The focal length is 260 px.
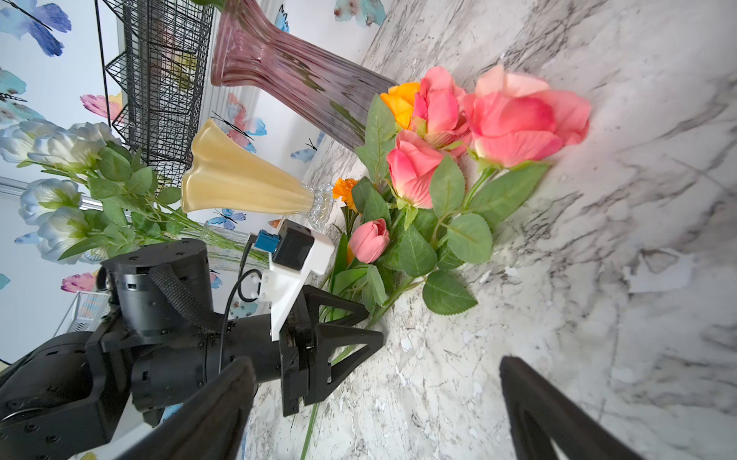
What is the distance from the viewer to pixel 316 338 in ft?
0.698

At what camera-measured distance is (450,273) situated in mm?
222

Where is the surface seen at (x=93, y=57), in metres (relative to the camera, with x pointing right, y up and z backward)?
(-0.540, 0.310, -0.501)

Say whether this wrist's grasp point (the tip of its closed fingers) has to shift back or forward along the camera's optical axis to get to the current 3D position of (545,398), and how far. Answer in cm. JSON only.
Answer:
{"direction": "back", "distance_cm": 2.1}

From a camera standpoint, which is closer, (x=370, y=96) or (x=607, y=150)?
(x=607, y=150)

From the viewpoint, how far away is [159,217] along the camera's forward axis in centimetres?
44.7

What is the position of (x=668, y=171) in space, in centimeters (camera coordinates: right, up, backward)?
(14.6, 2.6, -12.6)

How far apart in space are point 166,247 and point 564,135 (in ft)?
0.938

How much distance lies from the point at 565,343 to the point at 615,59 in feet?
0.529

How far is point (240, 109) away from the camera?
617mm

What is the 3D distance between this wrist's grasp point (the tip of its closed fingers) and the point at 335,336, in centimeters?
13.3

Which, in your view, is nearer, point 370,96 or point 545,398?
point 545,398

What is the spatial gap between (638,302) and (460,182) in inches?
4.67

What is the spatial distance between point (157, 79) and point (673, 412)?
0.796m

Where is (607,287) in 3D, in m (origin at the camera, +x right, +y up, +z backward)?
(0.125, -0.029, -0.135)

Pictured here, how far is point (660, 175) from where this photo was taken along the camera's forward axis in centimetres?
12.8

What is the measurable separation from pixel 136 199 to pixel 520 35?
57.0cm

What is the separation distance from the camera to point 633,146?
0.139 meters

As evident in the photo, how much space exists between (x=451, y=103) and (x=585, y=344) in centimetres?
18.0

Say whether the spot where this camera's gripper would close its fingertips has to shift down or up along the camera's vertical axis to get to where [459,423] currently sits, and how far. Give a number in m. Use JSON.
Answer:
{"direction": "down", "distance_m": 0.081}

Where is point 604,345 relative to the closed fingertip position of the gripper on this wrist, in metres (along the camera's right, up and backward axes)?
(0.119, -0.005, -0.036)

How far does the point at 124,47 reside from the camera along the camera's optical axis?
0.474 m

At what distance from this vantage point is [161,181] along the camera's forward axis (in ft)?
1.895

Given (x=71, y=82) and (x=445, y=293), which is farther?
(x=71, y=82)

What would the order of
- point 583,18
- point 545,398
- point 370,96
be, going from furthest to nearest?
point 370,96, point 583,18, point 545,398

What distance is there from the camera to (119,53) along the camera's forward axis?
1.577ft

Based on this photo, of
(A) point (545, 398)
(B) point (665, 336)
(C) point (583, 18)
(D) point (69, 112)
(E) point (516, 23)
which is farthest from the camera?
(D) point (69, 112)
